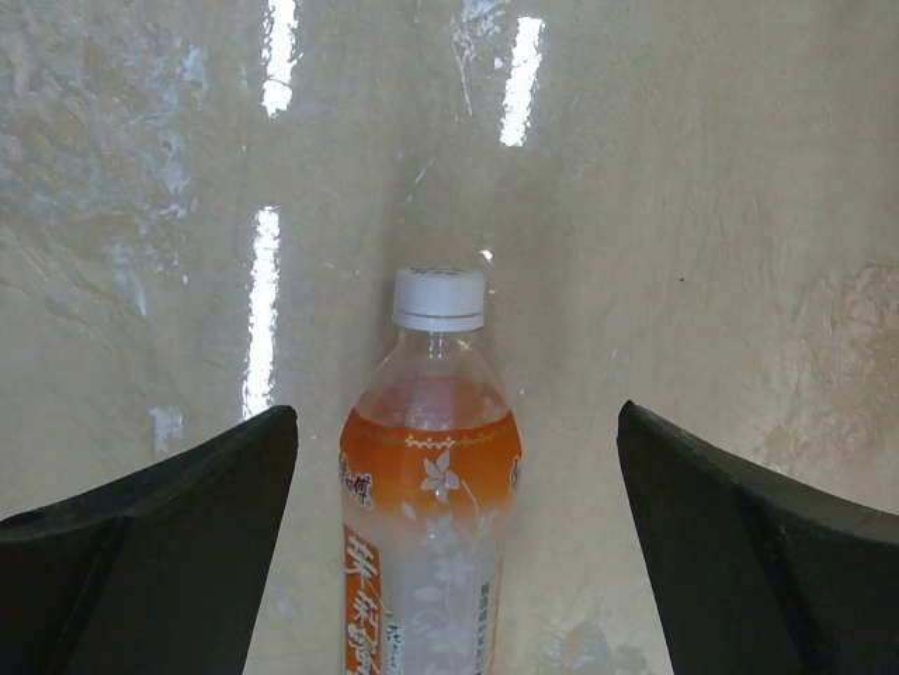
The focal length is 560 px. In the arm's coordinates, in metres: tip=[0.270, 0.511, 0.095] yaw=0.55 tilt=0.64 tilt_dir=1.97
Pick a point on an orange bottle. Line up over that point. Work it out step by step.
Orange bottle: at (429, 535)
Where the gripper would land: (446, 380)
Gap right in the image ≈ -0.007 m
Gap up in the image ≈ -0.046 m
Image right, in the arm's axes = (cos(yaw), sin(yaw)) = (cos(0.55), sin(0.55)) = (0.853, 0.523)
Image up, in the arm's axes = (-sin(yaw), cos(yaw)) = (-0.523, 0.853)
Move = gap right × image right + gap up × image up = -0.007 × (0.853, 0.523) + (-0.046) × (-0.523, 0.853) = (0.018, -0.043) m
Target = tip + move = (0.270, 0.511) + (0.018, -0.043) = (0.288, 0.468) m
Length of the move = √(0.018² + (-0.043)²) = 0.047 m
Lined up to begin with (within 0.02 m)? 0.047 ≥ 0.02, so no
